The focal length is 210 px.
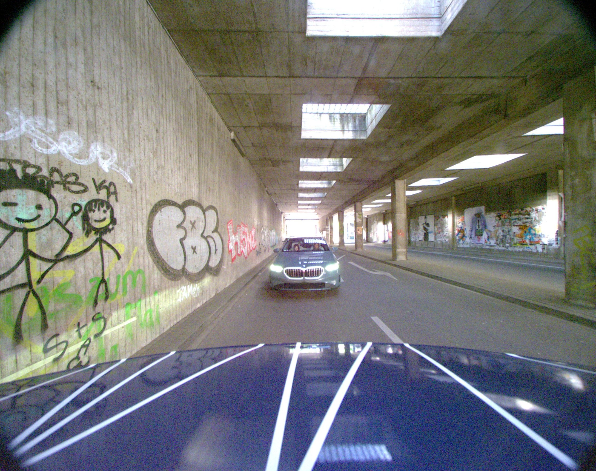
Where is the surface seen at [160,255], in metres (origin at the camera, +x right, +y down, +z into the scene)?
(-2.16, 0.28, 3.25)

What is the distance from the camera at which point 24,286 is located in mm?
1640

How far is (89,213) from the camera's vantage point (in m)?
2.16

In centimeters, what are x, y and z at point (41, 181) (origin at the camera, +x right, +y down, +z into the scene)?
(-218, -48, 177)

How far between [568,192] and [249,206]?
9146 millimetres

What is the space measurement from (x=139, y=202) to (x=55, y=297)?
144 cm

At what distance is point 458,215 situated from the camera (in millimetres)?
17363

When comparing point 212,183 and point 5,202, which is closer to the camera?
point 5,202

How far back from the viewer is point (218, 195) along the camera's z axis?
5.70m

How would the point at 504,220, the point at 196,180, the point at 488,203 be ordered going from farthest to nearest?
1. the point at 488,203
2. the point at 504,220
3. the point at 196,180

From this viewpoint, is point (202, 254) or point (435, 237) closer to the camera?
point (202, 254)

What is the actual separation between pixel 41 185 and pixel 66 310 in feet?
3.66

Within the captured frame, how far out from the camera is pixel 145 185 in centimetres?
298

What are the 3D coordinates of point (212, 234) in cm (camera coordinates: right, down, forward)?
(-218, -9, 527)

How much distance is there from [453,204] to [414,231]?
21.8 ft

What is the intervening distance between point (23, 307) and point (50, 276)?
0.91ft

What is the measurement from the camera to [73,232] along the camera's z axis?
6.57ft

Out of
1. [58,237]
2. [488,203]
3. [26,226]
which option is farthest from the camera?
[488,203]

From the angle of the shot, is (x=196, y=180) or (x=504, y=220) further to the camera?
(x=504, y=220)

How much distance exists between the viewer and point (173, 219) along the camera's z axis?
11.9 feet

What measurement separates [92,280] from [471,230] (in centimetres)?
2071

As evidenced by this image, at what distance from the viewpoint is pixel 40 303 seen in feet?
5.69

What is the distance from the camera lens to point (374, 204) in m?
23.0
